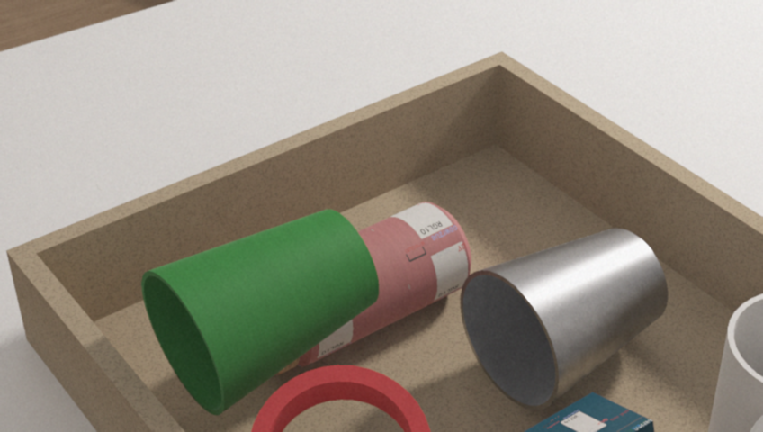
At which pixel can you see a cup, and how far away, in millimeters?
[257,304], 734 millimeters

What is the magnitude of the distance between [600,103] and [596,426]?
1.352 feet

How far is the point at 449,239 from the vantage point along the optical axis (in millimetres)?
873

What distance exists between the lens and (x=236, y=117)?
1.095m

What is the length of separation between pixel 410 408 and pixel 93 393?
0.205m

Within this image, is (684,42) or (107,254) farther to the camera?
(684,42)

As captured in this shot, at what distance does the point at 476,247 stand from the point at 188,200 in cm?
20.5

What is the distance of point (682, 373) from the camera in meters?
0.851

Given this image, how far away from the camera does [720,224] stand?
2.871 ft

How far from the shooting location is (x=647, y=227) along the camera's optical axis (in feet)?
3.078

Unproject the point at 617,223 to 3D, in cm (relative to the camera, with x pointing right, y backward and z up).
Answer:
(16.8, -96.4, -0.5)

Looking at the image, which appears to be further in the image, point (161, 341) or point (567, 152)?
point (567, 152)

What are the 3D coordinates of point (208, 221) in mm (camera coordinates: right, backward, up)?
(-117, -914, -4)

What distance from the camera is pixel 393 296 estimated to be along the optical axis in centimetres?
85.3

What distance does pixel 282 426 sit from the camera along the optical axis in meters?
0.720

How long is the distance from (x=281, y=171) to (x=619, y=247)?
0.243 meters

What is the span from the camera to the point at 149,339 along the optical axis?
2.895ft

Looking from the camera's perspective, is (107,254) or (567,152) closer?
(107,254)
